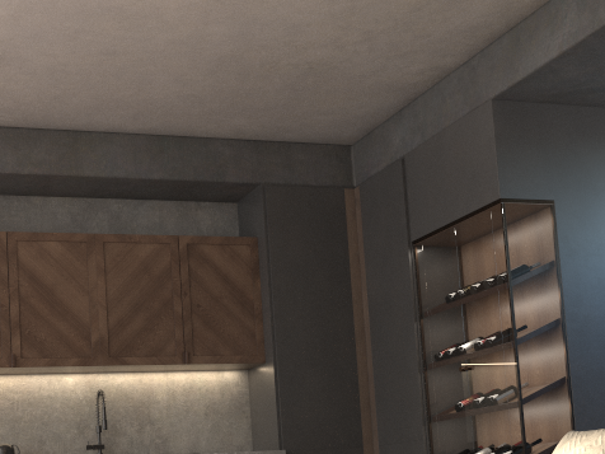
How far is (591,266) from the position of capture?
6.42 meters

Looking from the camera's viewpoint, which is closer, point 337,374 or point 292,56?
point 292,56

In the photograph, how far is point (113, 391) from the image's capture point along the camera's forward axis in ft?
24.3

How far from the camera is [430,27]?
6.16 metres

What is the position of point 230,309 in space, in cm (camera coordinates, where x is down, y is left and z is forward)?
(55, 48, 750)

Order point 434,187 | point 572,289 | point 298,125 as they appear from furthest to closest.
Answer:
point 298,125, point 434,187, point 572,289

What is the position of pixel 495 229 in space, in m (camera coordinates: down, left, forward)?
(0.02, -1.06, 6.33)

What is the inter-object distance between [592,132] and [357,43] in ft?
4.82

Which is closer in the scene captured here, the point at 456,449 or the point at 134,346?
the point at 456,449

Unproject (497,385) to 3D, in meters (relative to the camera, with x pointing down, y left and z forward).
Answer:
(0.88, -1.08, 6.23)

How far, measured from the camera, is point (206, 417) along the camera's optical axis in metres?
7.60

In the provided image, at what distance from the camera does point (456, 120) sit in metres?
6.74

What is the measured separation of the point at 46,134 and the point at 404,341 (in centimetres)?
262

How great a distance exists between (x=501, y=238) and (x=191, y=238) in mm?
2205

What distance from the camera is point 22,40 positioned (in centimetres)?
586

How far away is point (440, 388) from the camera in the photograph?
6.79m

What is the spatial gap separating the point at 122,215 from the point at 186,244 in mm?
560

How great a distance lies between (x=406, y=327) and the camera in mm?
7145

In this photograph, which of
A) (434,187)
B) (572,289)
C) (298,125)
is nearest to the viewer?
(572,289)

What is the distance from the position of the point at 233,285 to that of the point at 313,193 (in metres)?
0.84

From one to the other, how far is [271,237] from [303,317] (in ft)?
1.89

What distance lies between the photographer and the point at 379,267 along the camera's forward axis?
7513 mm

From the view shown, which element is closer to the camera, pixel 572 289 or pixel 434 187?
pixel 572 289
